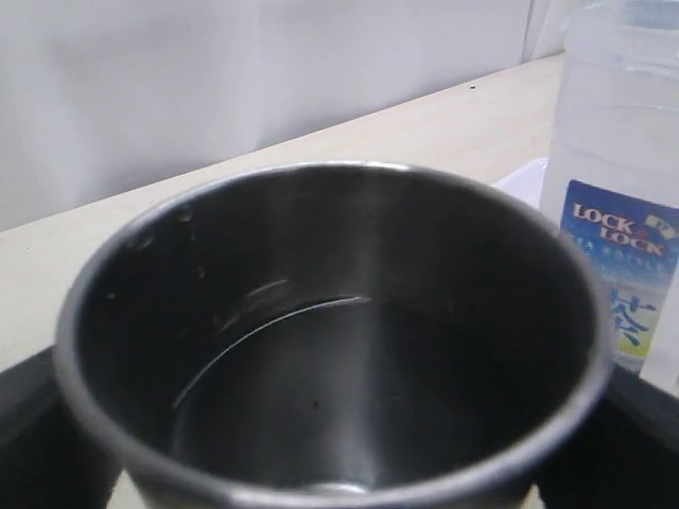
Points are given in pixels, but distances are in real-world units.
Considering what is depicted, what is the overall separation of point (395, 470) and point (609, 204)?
4.40 inches

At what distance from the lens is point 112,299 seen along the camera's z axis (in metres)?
0.093

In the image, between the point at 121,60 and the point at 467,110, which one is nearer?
the point at 121,60

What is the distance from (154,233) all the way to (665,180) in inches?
5.90

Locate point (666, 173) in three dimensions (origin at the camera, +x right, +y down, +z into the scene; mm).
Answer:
(100, -17, 161)

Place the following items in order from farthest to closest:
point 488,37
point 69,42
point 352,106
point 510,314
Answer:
1. point 488,37
2. point 352,106
3. point 69,42
4. point 510,314

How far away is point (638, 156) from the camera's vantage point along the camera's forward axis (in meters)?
0.164

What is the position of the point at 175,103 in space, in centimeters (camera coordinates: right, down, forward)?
(-13.7, -10.8, 44.4)

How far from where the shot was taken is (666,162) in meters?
0.160

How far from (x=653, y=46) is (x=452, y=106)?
0.473 meters

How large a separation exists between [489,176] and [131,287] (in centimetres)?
39.2

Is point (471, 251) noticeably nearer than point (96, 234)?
Yes

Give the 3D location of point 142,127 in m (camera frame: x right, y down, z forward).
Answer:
(-0.161, -0.085, 0.433)

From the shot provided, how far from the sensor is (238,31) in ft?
1.504

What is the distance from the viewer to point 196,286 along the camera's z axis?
117 millimetres

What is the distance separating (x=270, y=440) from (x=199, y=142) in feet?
1.249

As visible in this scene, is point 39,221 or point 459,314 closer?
point 459,314

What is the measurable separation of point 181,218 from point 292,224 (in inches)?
1.09

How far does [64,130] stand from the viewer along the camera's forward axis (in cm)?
39.4

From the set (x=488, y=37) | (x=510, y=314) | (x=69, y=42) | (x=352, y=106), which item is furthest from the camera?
(x=488, y=37)

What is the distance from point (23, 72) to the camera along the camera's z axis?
36.4 cm

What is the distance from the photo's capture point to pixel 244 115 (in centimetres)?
49.3

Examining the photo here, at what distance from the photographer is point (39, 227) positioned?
0.389 meters
